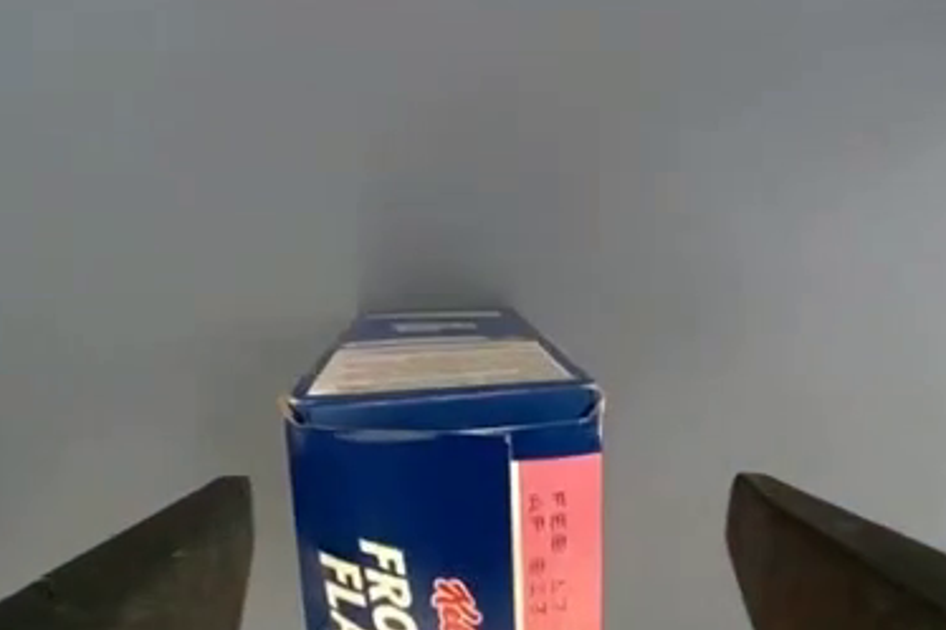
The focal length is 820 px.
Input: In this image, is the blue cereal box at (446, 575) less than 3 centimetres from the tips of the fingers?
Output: yes
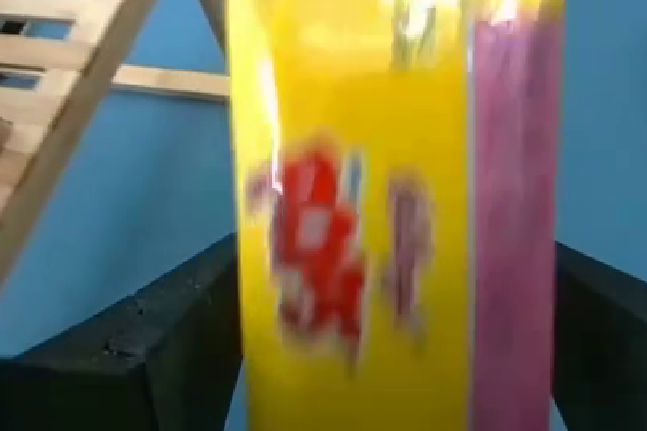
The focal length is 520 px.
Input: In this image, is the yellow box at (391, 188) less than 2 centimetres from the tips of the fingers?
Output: no
